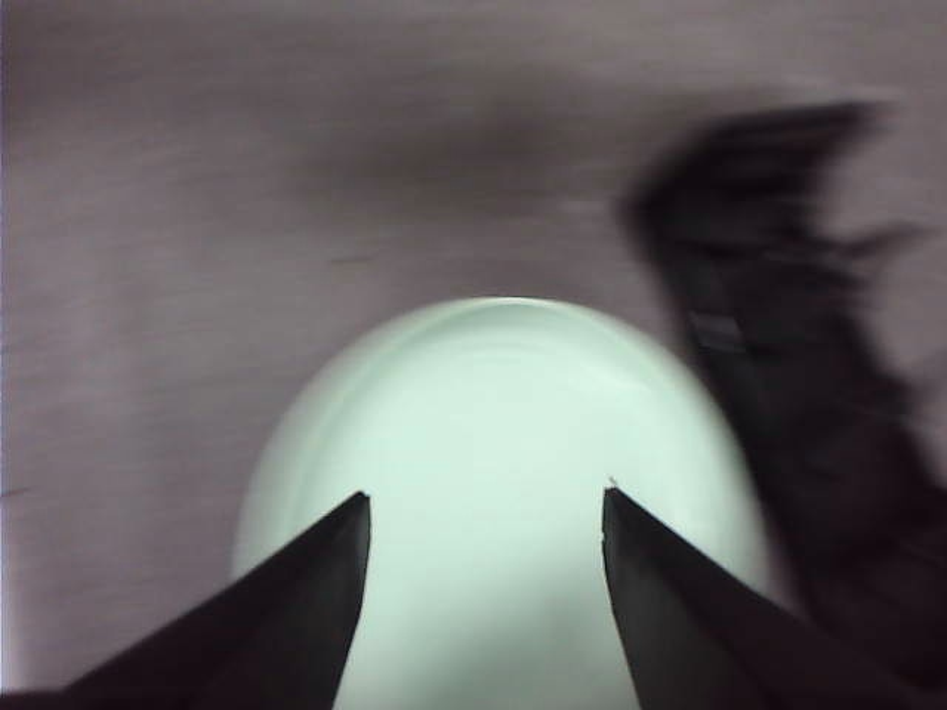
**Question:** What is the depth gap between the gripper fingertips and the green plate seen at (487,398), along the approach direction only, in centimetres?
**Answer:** 15.4 centimetres

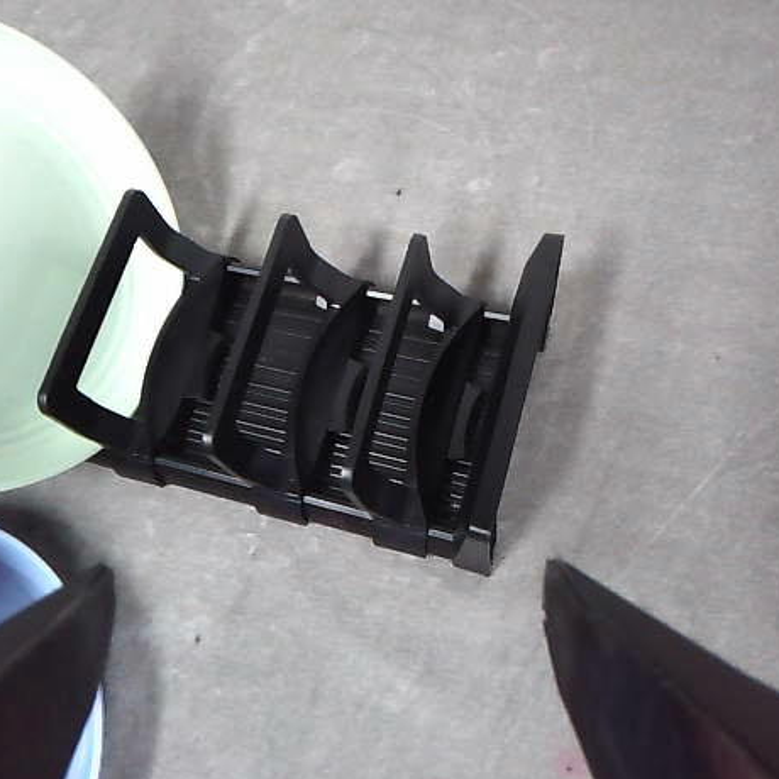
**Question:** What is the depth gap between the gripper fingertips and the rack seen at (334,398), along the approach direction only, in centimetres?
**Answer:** 21.8 centimetres

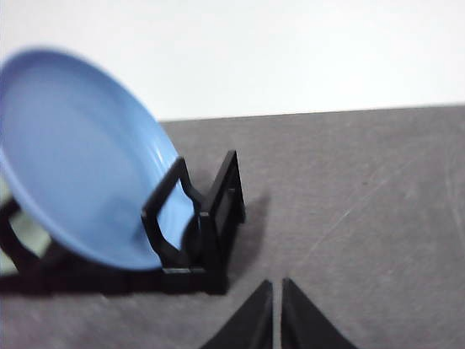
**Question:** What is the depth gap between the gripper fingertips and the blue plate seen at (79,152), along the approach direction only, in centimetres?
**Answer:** 21.2 centimetres

